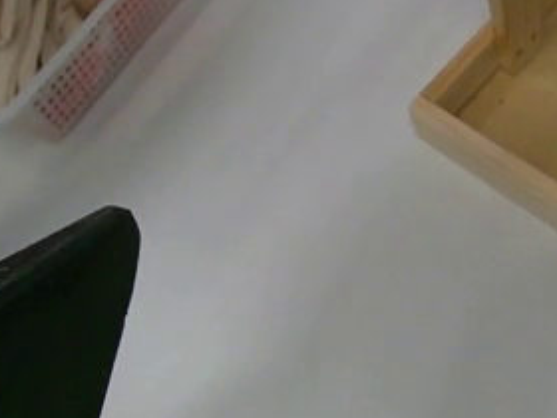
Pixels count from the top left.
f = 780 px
Input: depth of the spot at (307, 217)
In cm, please.
Output: approx. 68.5 cm
Input: The spot at (307, 217) and the spot at (189, 182): distance in cm?
Output: approx. 12.7 cm
Input: What's the length of the vector from the spot at (496, 112) to the spot at (406, 399) in cm?
Output: approx. 25.2 cm
Input: Guess how far the spot at (189, 182) is from the lens. In cm, please.
Output: approx. 74.6 cm
Input: Checking: how far is the spot at (496, 112) from my camera right now in cm?
Output: approx. 65.9 cm
